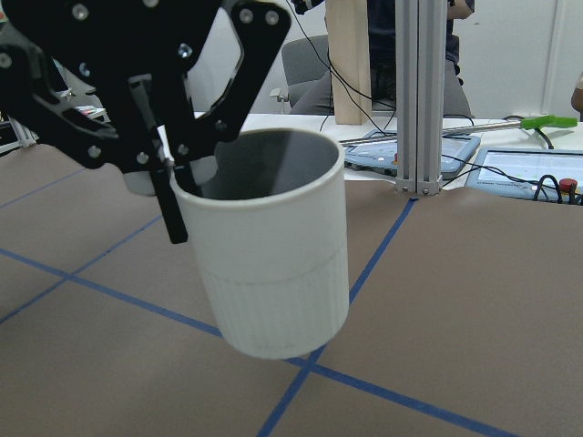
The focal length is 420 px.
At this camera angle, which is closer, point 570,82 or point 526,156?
point 526,156

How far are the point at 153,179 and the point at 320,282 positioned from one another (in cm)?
9.9

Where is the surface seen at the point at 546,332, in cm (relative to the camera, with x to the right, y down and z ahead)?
(24.4, 11.2, 40.5)

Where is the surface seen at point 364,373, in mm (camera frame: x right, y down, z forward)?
(67, 146, 392)

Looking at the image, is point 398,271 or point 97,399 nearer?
point 97,399

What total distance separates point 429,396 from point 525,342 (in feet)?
0.373

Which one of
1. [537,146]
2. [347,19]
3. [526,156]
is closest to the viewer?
[526,156]

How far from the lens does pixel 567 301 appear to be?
1.427 ft

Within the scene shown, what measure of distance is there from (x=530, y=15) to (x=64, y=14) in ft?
8.103

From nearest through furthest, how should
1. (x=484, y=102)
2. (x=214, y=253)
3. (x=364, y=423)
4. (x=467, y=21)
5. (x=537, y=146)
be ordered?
(x=214, y=253)
(x=364, y=423)
(x=537, y=146)
(x=467, y=21)
(x=484, y=102)

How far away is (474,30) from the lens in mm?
2215

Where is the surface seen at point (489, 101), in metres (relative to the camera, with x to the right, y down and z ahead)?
(1.104, -0.649, 2.358)

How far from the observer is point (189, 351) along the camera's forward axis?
44.6 cm

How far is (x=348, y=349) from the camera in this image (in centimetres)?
42.0

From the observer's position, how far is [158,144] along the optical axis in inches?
7.32

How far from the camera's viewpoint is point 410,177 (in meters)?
0.666

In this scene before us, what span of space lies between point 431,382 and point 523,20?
2.300 m

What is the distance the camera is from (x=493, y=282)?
1.563ft

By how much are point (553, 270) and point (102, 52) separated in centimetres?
50.4

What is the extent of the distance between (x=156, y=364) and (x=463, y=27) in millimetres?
2376

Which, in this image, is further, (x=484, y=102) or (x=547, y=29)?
(x=484, y=102)

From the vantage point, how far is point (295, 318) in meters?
0.228

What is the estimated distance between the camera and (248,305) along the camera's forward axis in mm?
222
